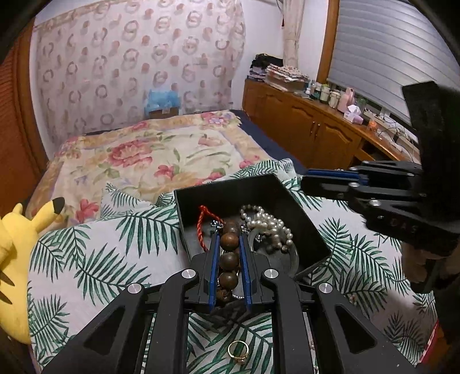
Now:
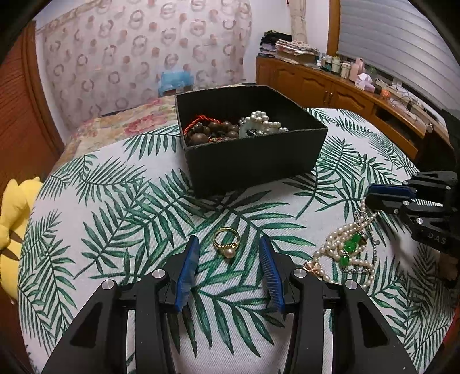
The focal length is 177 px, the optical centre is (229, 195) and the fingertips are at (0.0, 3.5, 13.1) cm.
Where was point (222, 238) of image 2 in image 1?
[234, 347]
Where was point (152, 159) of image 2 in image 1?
[154, 260]
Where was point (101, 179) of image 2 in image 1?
[102, 274]
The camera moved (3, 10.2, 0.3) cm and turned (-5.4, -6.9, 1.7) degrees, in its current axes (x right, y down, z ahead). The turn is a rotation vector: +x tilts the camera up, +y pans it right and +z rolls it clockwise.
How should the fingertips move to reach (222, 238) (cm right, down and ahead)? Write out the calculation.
Match in image 1: (234, 347)
Lens distortion: too large to triangulate
Depth by eye ≈ 13.3 cm
Right of the camera = (x − centre x) × depth / focal length = (222 − 229) × 13.3 / 177 = -0.5 cm
Down from the camera = (y − centre y) × depth / focal length = (238 − 195) × 13.3 / 177 = 3.2 cm
Offset = (right, down, depth) − fingertips = (-0.5, 3.2, 13.3) − (0.0, 3.5, 13.1) = (-0.5, -0.3, 0.2) cm
Would the fingertips close on that exact spot? yes
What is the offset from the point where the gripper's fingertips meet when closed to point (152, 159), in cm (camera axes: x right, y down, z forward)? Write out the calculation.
Match in image 1: (154, 260)
Lens distortion: too large to triangulate
Depth by eye ≈ 19.5 cm
Right of the camera ≈ -9.3 cm
Down from the camera ≈ -4.3 cm
Offset = (right, down, depth) − fingertips = (-9.3, -4.3, 19.5) − (0.0, 3.5, 13.1) = (-9.3, -7.8, 6.4) cm
Would the fingertips close on that exact spot? no
